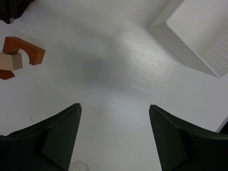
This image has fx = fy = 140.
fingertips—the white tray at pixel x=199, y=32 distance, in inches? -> The white tray at pixel x=199, y=32 is 9.8 in away.
